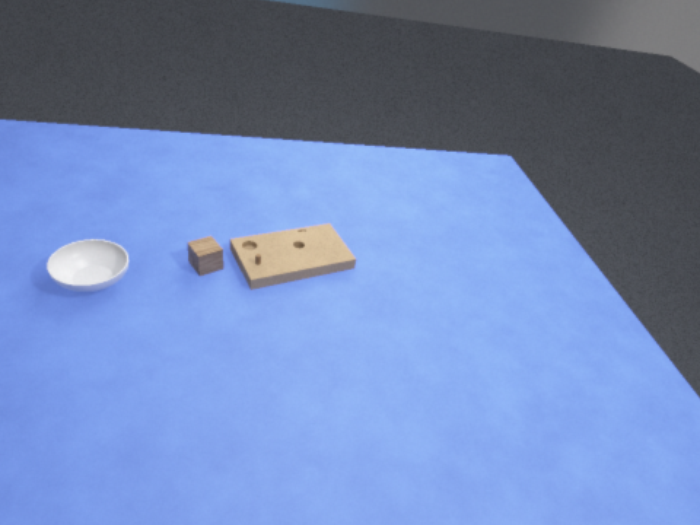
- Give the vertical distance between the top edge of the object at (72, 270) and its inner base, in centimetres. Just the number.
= 2.5
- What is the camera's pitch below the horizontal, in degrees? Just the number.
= 38
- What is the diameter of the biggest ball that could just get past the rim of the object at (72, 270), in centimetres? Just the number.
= 8.7
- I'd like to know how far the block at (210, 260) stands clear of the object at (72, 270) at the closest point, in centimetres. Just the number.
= 7.4
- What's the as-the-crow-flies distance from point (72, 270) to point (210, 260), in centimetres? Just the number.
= 17.0
